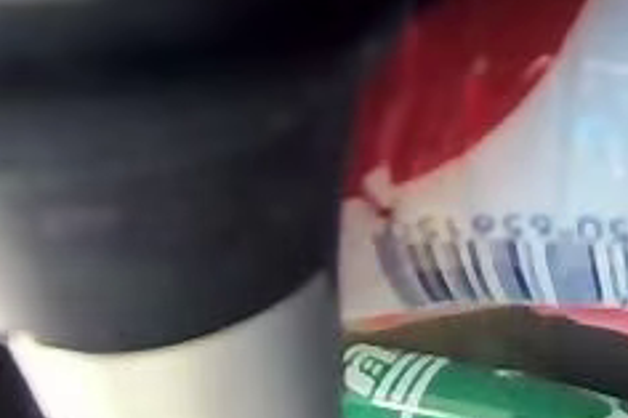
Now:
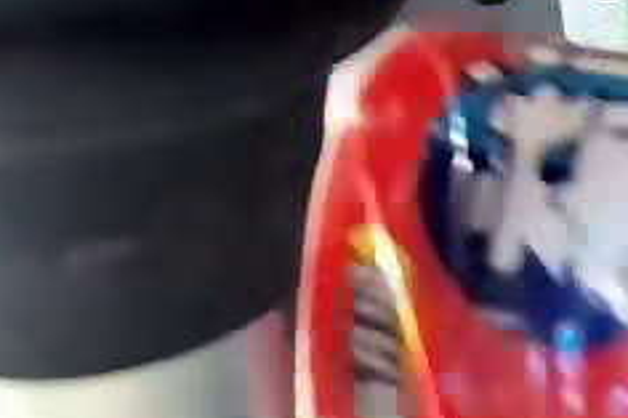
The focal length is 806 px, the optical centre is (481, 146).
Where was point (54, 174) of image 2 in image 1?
on the gripper
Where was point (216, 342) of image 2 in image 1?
on the gripper
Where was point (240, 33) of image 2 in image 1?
on the gripper
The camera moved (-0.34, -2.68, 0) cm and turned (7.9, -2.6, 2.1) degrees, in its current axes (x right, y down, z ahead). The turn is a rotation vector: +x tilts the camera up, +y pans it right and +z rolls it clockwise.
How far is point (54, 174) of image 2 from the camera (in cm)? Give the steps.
Match in image 1: it moves with the camera, so can't triangulate
Depth by eye ≈ 5.2 cm
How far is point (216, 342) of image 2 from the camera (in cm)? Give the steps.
Match in image 1: it moves with the camera, so can't triangulate
Depth by eye ≈ 6.6 cm
